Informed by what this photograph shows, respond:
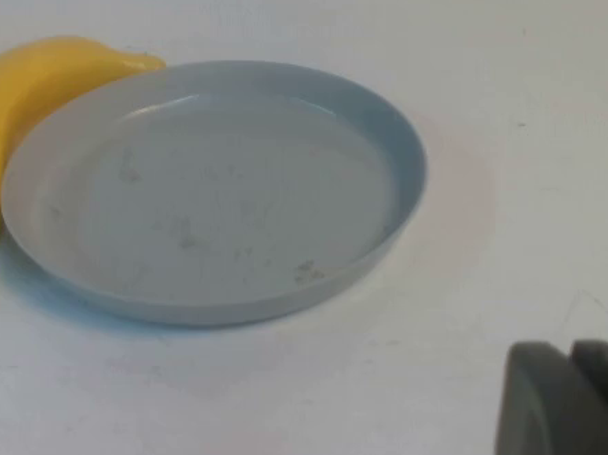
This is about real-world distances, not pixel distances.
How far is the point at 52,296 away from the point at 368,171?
0.497 ft

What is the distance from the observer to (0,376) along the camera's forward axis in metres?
0.29

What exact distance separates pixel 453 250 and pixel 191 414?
133mm

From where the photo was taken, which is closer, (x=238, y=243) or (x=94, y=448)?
(x=94, y=448)

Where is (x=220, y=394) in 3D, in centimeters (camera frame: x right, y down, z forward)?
(-2.9, 5.8, 28.3)

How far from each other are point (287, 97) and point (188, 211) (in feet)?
0.32

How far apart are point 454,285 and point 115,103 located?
0.637 ft

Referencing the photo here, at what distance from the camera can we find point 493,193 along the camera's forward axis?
37.7 centimetres

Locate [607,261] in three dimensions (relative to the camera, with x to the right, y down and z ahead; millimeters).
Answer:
(121, 14, 342)

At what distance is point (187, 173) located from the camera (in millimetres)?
381

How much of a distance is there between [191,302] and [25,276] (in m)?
0.07

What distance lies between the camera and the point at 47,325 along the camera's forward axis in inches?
12.07

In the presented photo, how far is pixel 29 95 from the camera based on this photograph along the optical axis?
392mm

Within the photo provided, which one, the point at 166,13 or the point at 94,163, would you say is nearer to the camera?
the point at 94,163

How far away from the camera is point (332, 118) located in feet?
1.35

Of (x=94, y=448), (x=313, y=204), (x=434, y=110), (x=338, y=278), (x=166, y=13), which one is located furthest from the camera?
(x=166, y=13)

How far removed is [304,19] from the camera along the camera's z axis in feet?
1.69

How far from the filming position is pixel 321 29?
1.653 ft

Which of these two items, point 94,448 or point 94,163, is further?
point 94,163

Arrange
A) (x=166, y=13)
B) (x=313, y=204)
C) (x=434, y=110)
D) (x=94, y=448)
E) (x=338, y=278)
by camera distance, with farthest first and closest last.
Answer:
(x=166, y=13)
(x=434, y=110)
(x=313, y=204)
(x=338, y=278)
(x=94, y=448)

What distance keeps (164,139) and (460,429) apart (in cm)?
20.7

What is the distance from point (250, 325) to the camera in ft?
1.01

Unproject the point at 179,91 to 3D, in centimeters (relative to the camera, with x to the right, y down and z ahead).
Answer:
(-6.5, -7.1, 42.6)
